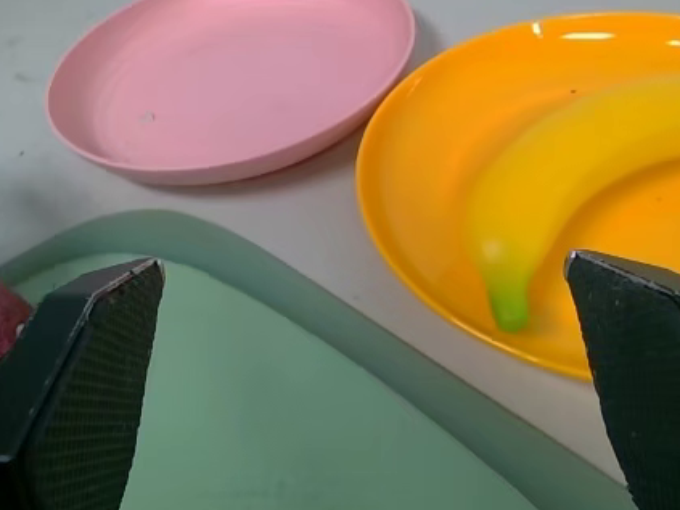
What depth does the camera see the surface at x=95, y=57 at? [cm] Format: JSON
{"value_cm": 36.7}

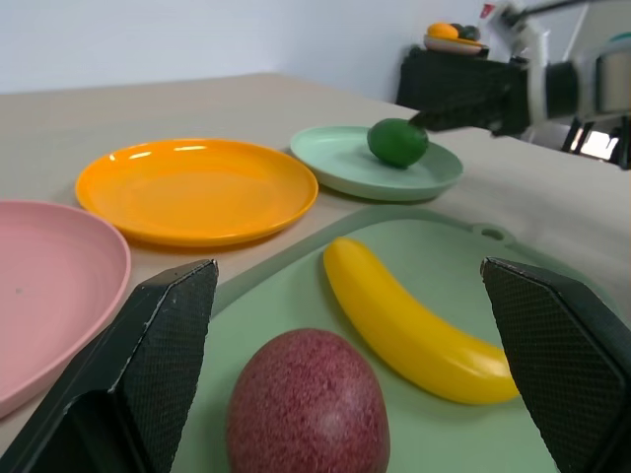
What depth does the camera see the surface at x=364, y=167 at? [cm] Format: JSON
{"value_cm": 44.0}

